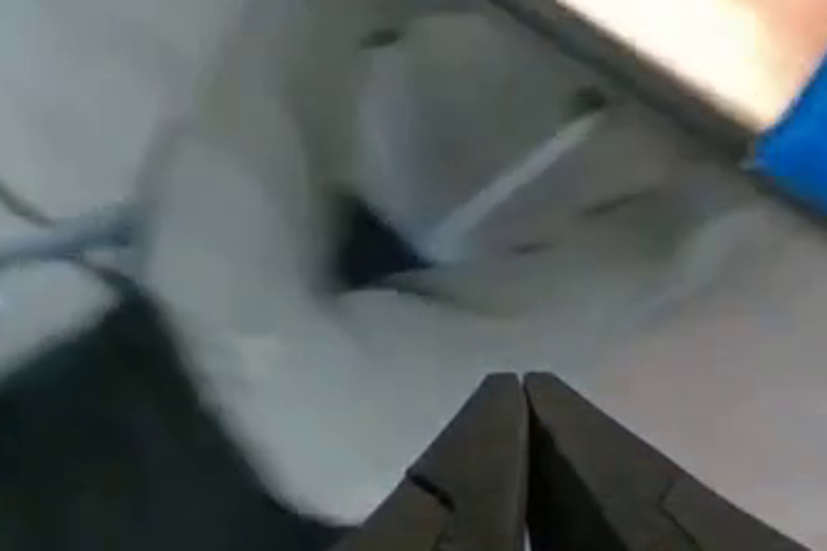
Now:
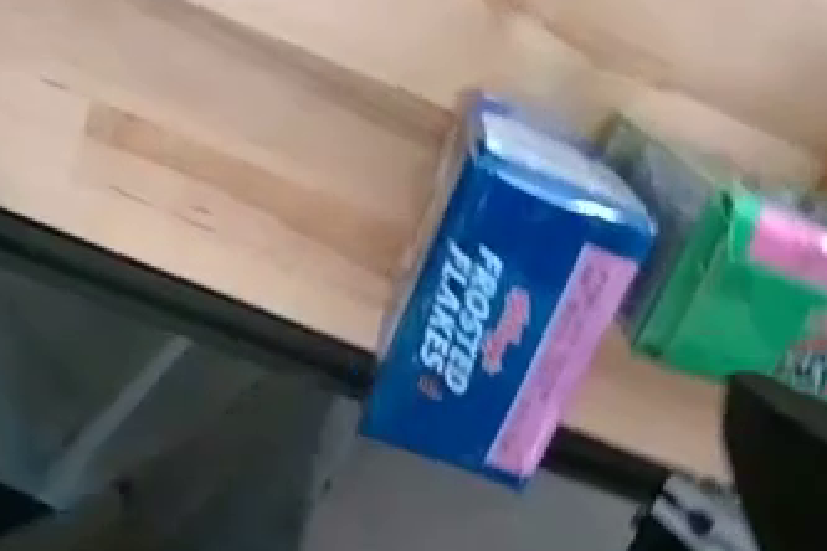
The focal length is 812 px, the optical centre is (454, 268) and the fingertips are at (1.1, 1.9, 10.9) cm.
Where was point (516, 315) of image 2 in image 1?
out of view
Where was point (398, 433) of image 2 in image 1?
[799, 164]
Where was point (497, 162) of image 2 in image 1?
out of view
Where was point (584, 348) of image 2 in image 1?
out of view
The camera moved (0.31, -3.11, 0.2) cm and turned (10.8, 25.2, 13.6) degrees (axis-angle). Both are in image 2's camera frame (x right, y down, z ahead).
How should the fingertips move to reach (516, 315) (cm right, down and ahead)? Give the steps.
In image 1: out of view, so can't triangulate
Estimated depth ≈ 17.0 cm
Right of the camera = (x − centre x) × depth / focal length = (516 − 454) × 17.0 / 812 = 1.3 cm
Down from the camera = (y − centre y) × depth / focal length = (315 − 268) × 17.0 / 812 = 1.0 cm
Offset = (right, down, depth) − fingertips = (1.3, 1.0, 17.0) − (1.1, 1.9, 10.9) = (0.2, -0.9, 6.1) cm
Is that point where the fingertips would close? no
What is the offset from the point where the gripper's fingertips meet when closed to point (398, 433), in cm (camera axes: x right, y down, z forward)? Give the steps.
In image 1: (799, 164)
Lens distortion: small
With the camera's turn undone = (799, 164) rotated by (-10.8, -25.2, -13.6) degrees = (411, 290)
Shift in y = 290 − 433 = -143 px
Pixels from centre = 290 − 268 = 22 px
Depth = (focal length × move down − pixels from centre × move ahead) / shift = (812 × (-3.11) − 22 × 0.2) / (-143) = (-2525.32 − 4.4) / (-143) = -2529.72 / (-143) = 17.7 cm
Right of the camera = (x − centre x) × depth / focal length = (398 − 454) × 17.7 / 812 = -1.2 cm
Down from the camera = (y − centre y) × depth / focal length = (433 − 268) × 17.7 / 812 = 3.6 cm
Offset = (right, down, depth) − fingertips = (-1.2, 3.6, 17.7) − (1.1, 1.9, 10.9) = (-2.3, 1.7, 6.8) cm
Is that point where the fingertips would close? no
